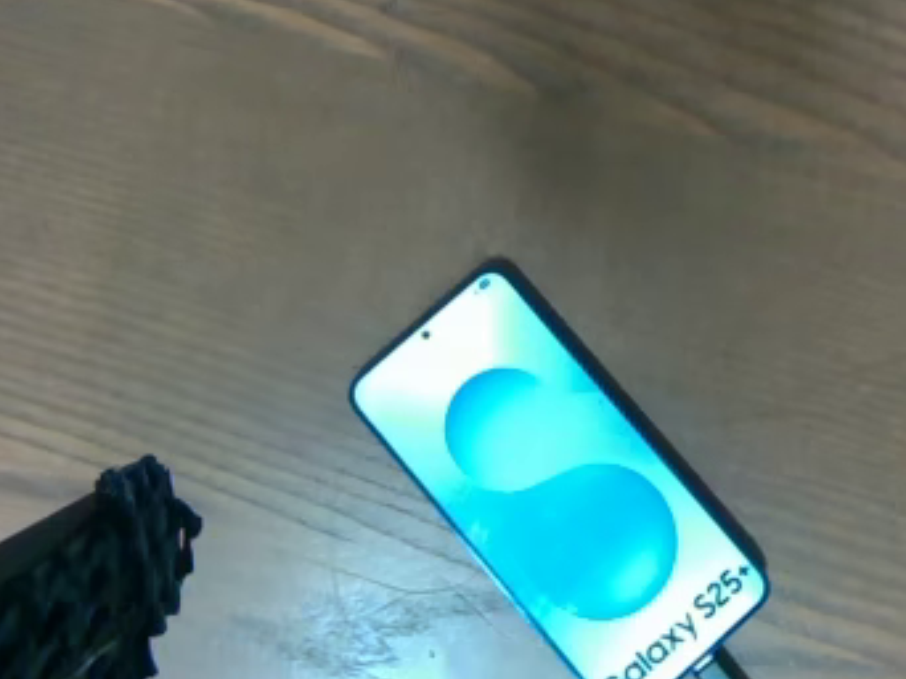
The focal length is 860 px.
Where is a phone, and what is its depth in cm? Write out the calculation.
Location: (600, 534)
Endpoints: (420, 320), (703, 657)
Size in pixels = sqrt((703 - 420)^2 + (657 - 320)^2) = 440 px
Actual size: about 15.7 cm
Depth = focal length * actual size / size in pixels = 860 * 15.7 / 440 = 30.7 cm
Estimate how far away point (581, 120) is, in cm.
33.9
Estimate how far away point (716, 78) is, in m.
0.342
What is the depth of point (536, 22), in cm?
34.4
